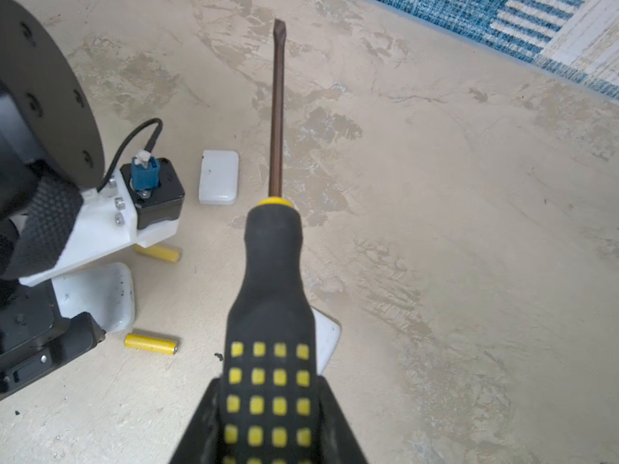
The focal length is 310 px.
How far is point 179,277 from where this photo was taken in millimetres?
277

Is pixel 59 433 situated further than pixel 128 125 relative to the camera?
No

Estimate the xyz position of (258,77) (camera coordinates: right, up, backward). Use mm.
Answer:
(-62, 171, -360)

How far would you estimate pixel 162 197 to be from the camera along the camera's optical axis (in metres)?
0.18

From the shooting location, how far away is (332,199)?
324 millimetres

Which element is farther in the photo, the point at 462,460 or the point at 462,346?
the point at 462,346

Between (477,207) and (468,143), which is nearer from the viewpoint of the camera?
(477,207)

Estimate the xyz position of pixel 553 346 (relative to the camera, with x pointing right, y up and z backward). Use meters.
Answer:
(0.209, -0.093, -0.311)

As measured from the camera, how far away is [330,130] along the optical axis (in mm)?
350

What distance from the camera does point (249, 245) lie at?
8.8 centimetres

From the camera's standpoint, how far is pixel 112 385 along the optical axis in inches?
9.57

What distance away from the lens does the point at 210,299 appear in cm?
27.5

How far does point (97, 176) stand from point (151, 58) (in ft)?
1.02

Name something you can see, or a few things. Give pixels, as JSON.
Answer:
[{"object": "screwdriver", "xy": [272, 274]}]

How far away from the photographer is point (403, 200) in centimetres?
33.5

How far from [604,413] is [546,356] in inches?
2.14

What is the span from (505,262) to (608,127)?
8.42 inches

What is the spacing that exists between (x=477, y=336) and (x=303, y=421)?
281mm
